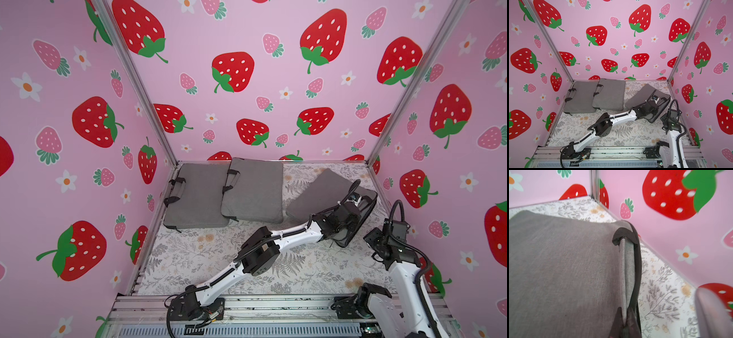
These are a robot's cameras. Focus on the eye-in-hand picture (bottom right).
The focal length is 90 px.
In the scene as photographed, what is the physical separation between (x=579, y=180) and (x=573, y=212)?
6.46 inches

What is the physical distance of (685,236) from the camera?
0.266 metres

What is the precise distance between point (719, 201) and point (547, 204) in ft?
1.627

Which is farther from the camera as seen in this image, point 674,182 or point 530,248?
point 674,182

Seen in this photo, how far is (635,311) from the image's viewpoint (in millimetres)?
95

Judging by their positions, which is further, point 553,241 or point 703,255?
point 703,255

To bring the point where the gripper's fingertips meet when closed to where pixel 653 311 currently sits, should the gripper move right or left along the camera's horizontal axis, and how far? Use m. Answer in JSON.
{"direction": "right", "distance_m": 0.069}

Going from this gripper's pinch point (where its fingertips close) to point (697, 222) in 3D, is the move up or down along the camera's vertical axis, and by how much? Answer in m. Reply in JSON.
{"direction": "up", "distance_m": 0.129}

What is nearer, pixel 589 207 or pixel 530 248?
pixel 530 248

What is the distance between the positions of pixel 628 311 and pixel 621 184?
397mm

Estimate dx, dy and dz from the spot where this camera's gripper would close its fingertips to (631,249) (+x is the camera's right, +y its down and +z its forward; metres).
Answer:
(0.009, -0.058, 0.036)

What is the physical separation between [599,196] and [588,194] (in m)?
0.050

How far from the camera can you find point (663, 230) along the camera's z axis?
308 mm

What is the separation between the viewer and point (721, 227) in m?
0.201

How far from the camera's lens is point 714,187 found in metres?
0.185

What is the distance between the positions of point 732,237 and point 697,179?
0.143 m

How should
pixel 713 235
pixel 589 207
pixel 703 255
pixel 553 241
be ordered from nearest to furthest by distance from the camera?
pixel 553 241 → pixel 713 235 → pixel 703 255 → pixel 589 207

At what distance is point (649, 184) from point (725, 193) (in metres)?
0.177

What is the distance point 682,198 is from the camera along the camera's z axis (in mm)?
232

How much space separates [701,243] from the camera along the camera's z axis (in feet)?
0.794

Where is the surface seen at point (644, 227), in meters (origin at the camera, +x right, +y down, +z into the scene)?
(0.090, -0.097, 0.361)

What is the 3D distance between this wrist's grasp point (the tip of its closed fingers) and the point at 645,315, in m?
0.136

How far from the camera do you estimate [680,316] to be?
211 mm

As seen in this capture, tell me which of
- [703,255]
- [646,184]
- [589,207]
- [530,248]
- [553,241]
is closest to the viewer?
[530,248]

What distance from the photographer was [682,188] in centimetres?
22.3

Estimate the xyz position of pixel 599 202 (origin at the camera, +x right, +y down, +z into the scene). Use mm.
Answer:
(-108, -249, 495)

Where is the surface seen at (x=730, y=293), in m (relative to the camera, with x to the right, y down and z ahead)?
(0.309, 0.105, 0.243)
